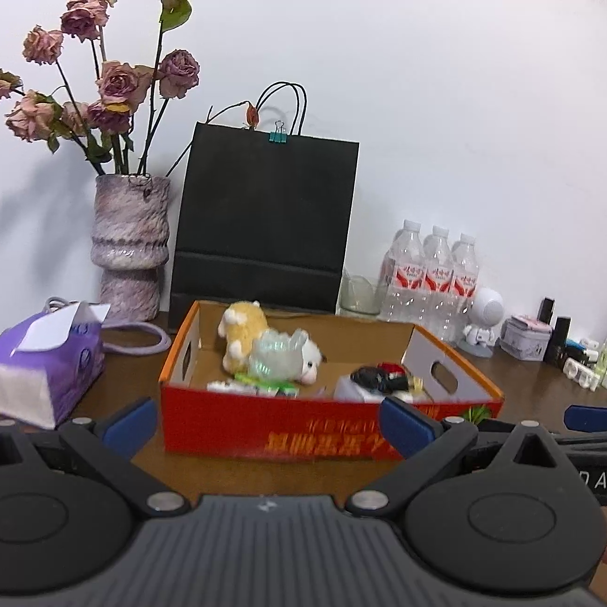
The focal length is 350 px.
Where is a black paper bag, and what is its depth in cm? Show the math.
Location: (264, 209)
Endpoints: (178, 224), (345, 246)
Span in the image = sqrt((345 - 178)^2 + (246 - 224)^2) = 168 px
Actual span ≈ 25.2 cm
Distance = focal length * actual span / span in the image = 350 * 25.2 / 168 = 52.5 cm
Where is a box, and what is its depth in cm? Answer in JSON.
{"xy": [201, 422], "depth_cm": 26.9}
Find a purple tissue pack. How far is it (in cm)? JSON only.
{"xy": [33, 374], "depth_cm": 25.0}
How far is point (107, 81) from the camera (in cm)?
33.6
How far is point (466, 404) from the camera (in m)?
0.283
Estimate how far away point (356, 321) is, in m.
0.494
